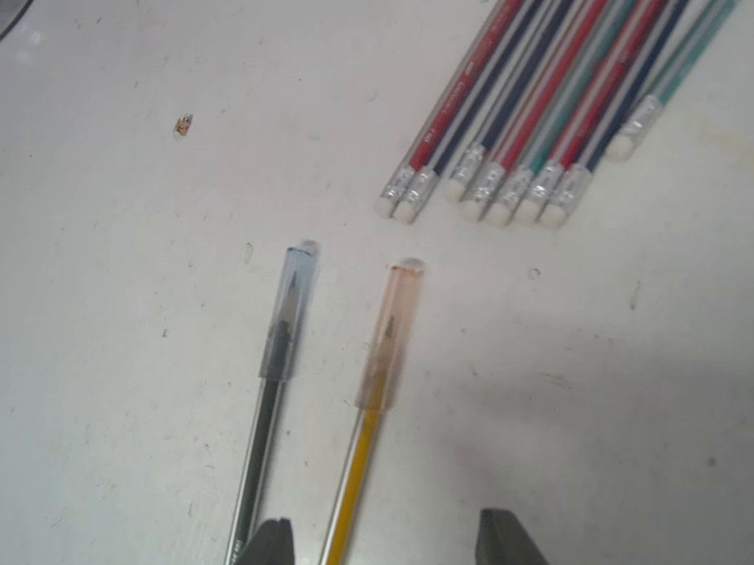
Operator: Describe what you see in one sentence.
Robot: Two slim pencils with clear caps lie on a scuffed white surface, near a group of red, dark blue and teal pencils with white erasers, and two dark gripper tips show at the bottom edge.
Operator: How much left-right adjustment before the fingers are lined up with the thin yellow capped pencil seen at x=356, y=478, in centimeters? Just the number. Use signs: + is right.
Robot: -0.2
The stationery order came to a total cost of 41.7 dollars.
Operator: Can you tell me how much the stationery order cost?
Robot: The stationery order cost 41.7 dollars.
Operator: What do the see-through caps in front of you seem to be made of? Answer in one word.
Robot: Plastic
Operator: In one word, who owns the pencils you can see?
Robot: Unknown
